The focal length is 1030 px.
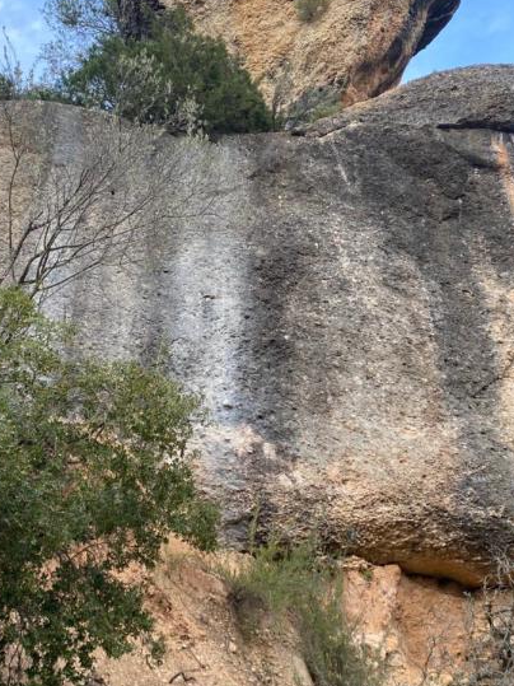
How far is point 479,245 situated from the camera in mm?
9294

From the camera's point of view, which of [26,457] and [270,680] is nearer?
[26,457]

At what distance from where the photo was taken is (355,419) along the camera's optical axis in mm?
7820

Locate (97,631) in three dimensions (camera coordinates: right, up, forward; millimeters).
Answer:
(-710, -1280, 4606)

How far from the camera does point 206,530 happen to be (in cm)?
551

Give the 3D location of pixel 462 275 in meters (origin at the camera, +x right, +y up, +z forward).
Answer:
(1.80, 0.59, 9.04)

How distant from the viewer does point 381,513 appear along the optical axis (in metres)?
7.40

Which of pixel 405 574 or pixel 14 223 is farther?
pixel 14 223

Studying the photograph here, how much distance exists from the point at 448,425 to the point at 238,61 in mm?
6582

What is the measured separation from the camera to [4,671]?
17.6ft

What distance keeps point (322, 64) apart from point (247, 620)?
864cm

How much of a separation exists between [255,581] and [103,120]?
17.5 feet

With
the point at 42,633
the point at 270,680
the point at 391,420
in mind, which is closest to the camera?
the point at 42,633

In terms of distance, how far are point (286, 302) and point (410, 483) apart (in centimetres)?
190

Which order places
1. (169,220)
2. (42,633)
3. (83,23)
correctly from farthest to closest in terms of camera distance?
1. (83,23)
2. (169,220)
3. (42,633)

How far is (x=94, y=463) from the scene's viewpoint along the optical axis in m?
4.98

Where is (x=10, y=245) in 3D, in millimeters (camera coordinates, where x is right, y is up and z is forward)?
(-1924, 765, 7933)

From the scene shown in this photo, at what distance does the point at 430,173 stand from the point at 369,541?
401cm

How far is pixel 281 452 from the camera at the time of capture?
7530mm

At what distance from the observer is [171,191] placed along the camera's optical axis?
31.1 ft

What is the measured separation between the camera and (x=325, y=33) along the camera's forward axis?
13.7 metres

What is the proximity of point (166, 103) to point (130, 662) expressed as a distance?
5904mm

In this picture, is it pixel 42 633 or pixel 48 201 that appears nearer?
pixel 42 633
